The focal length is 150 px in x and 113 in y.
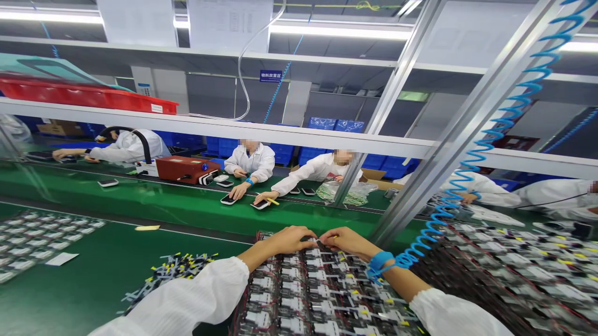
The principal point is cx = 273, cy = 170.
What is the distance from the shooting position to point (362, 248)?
0.978ft

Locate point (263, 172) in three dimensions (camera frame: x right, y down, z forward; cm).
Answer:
(-6.8, 2.0, 98.3)

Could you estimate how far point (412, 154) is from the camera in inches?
13.19

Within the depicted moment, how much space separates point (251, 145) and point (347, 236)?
2.898 ft

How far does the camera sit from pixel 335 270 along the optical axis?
0.34 meters

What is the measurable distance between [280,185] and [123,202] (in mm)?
990

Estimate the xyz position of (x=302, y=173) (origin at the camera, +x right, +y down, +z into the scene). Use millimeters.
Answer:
(176, 30, 913)

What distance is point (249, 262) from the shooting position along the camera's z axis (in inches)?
11.23

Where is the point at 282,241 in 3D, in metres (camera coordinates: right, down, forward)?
(0.018, 0.216, 0.336)

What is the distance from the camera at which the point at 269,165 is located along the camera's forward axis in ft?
3.42

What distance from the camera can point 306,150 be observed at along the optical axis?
373.0cm

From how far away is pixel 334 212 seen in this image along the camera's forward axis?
851mm

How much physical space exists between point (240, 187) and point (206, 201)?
0.20 m

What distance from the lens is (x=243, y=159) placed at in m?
1.19

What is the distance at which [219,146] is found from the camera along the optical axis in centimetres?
385.1

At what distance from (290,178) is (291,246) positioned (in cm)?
53.8
